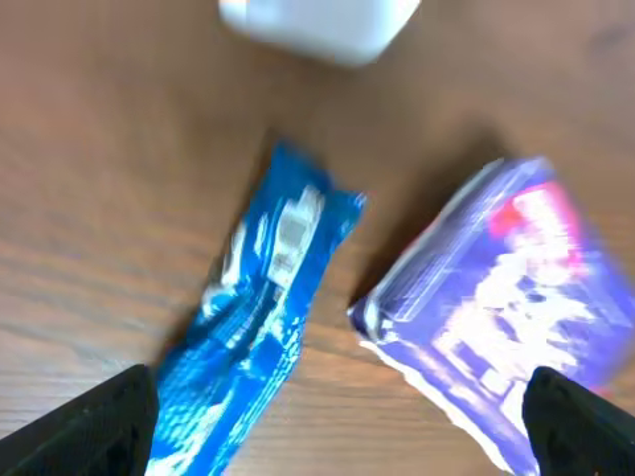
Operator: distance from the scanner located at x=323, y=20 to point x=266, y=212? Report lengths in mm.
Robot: 97 mm
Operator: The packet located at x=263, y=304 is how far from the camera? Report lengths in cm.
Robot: 20.1 cm
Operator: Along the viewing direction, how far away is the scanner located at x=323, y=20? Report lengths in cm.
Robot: 20.6 cm
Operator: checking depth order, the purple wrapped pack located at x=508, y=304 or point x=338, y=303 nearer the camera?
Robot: The purple wrapped pack located at x=508, y=304
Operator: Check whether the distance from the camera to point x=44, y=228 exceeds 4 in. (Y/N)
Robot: Y
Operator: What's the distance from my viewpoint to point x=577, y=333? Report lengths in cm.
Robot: 23.0 cm
